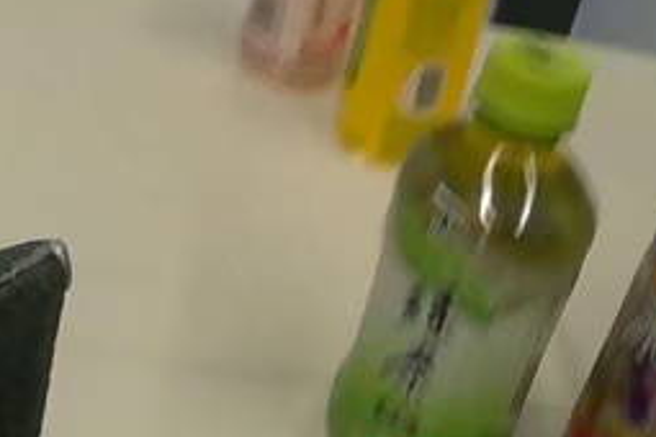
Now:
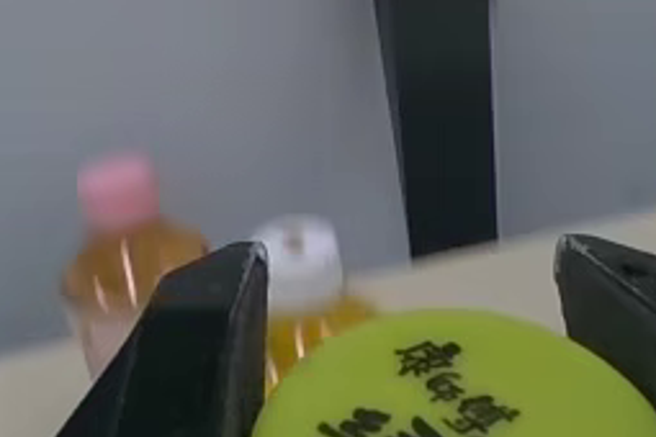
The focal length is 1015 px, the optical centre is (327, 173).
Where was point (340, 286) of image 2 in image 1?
out of view
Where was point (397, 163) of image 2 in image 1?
out of view
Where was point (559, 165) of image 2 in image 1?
[632, 30]
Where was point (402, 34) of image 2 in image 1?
out of view
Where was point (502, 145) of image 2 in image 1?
out of view
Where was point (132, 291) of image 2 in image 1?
out of view
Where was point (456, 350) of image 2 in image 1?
on the gripper
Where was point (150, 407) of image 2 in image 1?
on the gripper
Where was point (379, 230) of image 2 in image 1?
hidden
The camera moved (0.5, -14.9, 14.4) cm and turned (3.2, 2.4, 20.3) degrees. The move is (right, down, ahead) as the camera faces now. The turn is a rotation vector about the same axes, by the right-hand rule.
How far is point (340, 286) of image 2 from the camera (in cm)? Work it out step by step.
In image 1: out of view, so can't triangulate
Depth by eye ≈ 32.9 cm
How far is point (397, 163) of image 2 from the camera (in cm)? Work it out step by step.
In image 1: out of view, so can't triangulate
Depth by eye ≈ 72.1 cm
